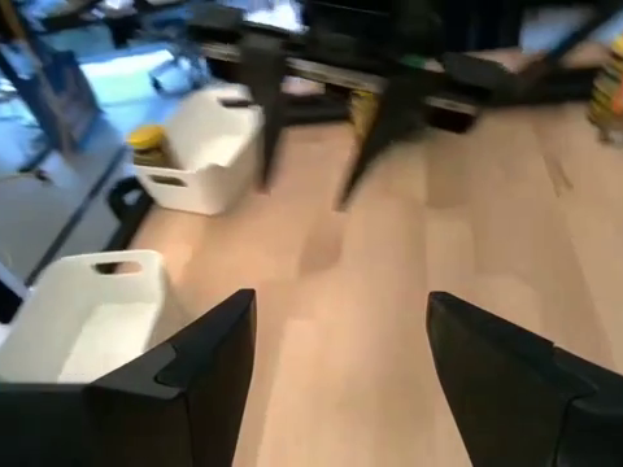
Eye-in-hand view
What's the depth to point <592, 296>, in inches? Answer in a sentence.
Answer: Along the camera's viewing axis, point <592, 296> is 15 in out.
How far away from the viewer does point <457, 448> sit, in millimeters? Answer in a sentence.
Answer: In this image, the depth of point <457, 448> is roughly 320 mm.
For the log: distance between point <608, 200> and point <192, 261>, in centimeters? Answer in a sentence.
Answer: Between point <608, 200> and point <192, 261>, the distance is 47 cm.
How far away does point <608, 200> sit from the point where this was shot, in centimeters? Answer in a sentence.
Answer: The camera sees point <608, 200> at a depth of 46 cm.
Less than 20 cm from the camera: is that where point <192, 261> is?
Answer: no
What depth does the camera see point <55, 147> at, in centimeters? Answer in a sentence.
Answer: Point <55, 147> has a depth from the camera of 259 cm.
